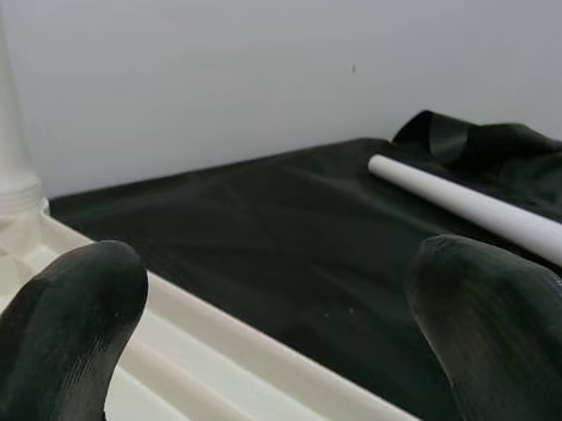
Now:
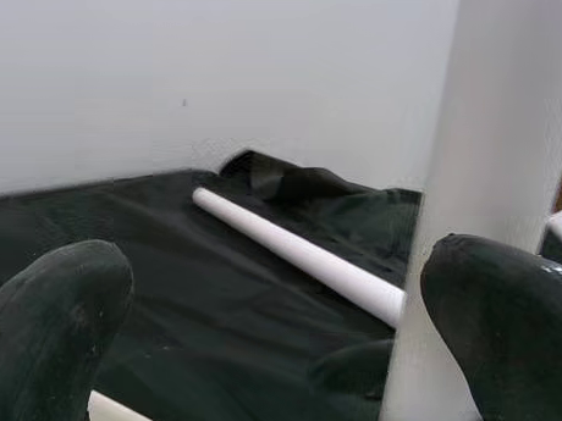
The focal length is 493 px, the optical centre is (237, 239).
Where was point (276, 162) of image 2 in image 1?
[458, 123]
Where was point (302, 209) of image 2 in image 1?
[492, 173]
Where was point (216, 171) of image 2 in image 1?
[390, 138]
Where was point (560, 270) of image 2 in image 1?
on the gripper
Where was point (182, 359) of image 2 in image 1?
[368, 322]
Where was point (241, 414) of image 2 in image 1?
[436, 380]
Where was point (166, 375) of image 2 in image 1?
[352, 336]
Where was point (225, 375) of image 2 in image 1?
[415, 340]
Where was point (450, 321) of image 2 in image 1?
on the gripper
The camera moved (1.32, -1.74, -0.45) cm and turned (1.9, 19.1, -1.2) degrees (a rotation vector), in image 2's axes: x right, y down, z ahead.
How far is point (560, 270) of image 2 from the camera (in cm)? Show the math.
In image 1: it moves with the camera, so can't triangulate
Depth by eye ≈ 7.2 cm
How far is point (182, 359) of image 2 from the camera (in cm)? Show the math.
In image 1: (368, 322)
Lens distortion: small
Corrected for the turn = (368, 322) rotated by (-1.9, -19.1, 1.2) degrees = (199, 337)
Disparity in y = 337 − 359 = -22 px
Pixels from centre = 337 − 239 = 98 px
Depth = (focal length × move down − pixels from centre × move ahead) / disparity = (493 × (-1.74) − 98 × (-0.45)) / (-22) = (-857.82 − (-44.1)) / (-22) = -813.72 / (-22) = 37.0 cm
